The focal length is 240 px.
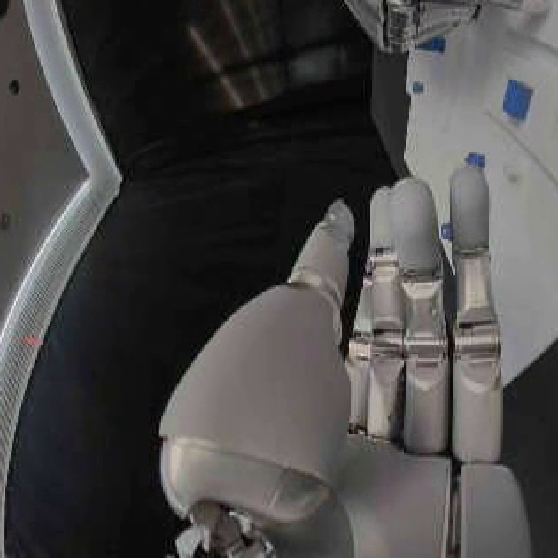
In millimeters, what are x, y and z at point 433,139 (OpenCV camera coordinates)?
(250, -194, 324)

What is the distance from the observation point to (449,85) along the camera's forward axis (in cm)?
23.2

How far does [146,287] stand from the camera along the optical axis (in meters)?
1.12

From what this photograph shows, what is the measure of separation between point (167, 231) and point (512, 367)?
142.4 cm

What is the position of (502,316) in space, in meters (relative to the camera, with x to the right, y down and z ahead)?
(0.242, 0.031, 0.188)

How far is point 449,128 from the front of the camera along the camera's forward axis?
0.855 ft

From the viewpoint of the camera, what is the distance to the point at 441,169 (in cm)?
31.0

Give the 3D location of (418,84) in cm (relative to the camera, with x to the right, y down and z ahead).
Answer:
(23.5, -28.4, 32.7)

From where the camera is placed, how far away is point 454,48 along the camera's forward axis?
7.73 inches

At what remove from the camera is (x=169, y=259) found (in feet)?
3.78

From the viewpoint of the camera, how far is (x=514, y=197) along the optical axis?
14.9 cm

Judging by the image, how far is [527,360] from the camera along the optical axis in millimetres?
145

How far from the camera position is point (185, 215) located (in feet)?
4.27
